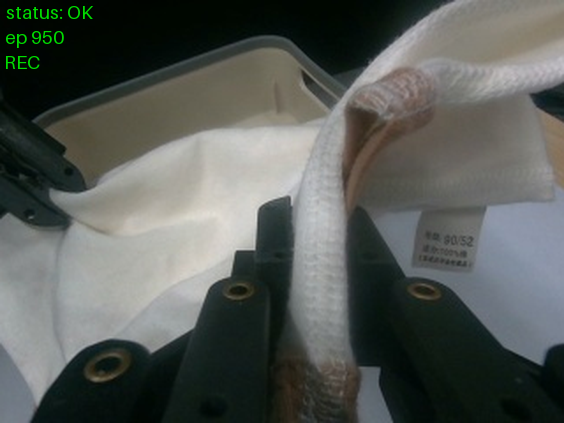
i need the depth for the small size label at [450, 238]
15 centimetres
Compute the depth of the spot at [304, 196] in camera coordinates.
8 centimetres
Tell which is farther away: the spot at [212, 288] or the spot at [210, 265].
the spot at [210, 265]
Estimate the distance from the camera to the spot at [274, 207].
10 centimetres
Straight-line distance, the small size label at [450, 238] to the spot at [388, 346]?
9 centimetres
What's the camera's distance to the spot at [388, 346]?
7 centimetres
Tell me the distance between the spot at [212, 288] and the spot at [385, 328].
3 centimetres
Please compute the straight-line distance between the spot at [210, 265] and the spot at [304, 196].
4 centimetres
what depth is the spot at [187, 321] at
9 centimetres
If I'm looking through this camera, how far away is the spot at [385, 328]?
8 centimetres
